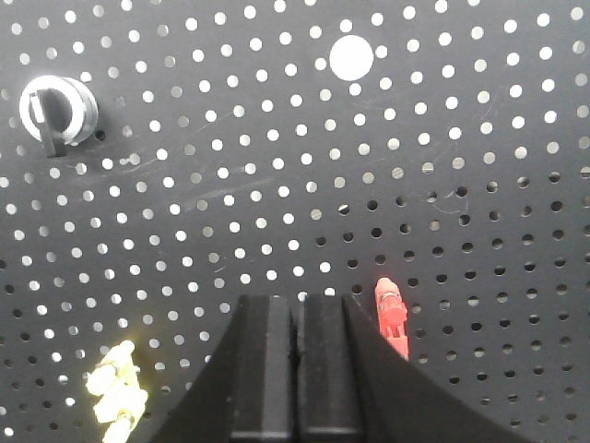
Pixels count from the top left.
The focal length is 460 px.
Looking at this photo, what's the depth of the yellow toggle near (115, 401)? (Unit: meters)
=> 0.256 m
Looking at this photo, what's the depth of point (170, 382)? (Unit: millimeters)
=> 287 mm
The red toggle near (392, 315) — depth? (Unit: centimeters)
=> 24.2 cm
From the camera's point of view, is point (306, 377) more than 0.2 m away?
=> No
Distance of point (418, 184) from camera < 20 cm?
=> No
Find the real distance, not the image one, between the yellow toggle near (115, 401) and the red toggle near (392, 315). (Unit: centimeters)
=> 16.1 cm
